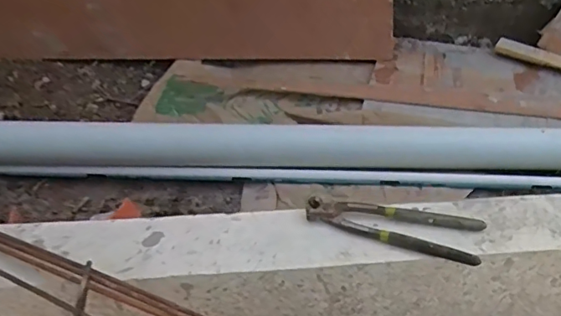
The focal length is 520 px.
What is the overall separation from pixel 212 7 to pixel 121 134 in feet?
1.446

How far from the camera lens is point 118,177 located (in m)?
1.164

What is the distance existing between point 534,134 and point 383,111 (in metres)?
0.346

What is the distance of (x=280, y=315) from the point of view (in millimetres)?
661

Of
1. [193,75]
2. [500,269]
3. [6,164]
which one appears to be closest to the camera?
[500,269]

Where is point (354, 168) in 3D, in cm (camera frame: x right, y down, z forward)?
(15.4, 2.2, 105.6)

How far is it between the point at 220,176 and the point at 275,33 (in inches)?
17.41

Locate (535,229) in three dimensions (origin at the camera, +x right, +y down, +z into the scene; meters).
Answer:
(0.316, 0.086, 0.589)

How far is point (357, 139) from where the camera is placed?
1.052 m

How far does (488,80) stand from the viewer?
1202mm

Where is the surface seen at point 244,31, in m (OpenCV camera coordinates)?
(-0.073, -0.308, 1.394)

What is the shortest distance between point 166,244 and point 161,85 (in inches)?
30.10

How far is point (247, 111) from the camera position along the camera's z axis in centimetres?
124.5

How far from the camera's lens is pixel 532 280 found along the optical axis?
60.4cm

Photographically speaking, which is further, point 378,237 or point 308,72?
point 308,72

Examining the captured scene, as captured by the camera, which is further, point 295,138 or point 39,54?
point 39,54

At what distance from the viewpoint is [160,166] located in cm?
113.3

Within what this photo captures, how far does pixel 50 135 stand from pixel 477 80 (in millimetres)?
923

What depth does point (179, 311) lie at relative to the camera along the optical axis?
525 millimetres

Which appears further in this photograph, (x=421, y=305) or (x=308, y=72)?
(x=308, y=72)

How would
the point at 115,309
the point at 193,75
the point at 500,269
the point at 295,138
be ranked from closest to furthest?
the point at 500,269, the point at 115,309, the point at 295,138, the point at 193,75

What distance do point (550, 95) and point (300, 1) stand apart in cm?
64.3

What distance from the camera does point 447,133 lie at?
3.282 feet
